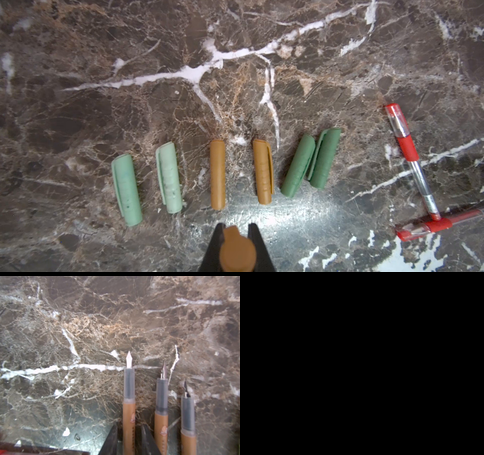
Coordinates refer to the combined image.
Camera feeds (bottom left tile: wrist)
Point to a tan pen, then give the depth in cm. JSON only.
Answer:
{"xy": [128, 412], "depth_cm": 9.1}

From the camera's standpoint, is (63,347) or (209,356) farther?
(63,347)

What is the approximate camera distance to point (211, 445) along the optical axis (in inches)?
3.45

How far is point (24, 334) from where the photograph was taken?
0.410 feet

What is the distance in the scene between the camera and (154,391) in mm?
100

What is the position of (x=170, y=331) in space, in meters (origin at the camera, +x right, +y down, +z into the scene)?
(0.054, -0.034, 0.103)

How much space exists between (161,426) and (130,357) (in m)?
0.066

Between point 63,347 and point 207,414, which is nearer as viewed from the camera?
point 207,414

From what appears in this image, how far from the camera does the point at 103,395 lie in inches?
4.19

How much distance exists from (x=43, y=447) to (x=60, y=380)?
6.5cm

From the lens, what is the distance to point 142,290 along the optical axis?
0.366ft

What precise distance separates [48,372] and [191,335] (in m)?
0.157

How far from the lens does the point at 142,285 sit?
0.112 meters

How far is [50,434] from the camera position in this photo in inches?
4.33

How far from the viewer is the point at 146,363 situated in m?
0.103

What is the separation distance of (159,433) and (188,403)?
36mm

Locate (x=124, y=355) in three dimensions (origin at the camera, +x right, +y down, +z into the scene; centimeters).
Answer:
(0.6, -1.0, 10.7)
